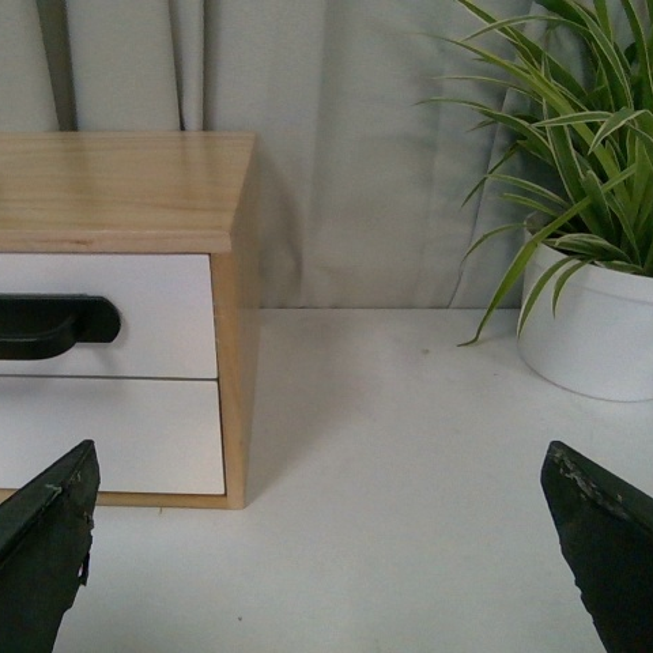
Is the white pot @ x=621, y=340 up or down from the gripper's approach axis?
Down
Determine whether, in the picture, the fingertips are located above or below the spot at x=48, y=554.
Above
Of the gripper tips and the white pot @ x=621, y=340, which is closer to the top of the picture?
The white pot @ x=621, y=340
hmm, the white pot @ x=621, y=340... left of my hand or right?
Right
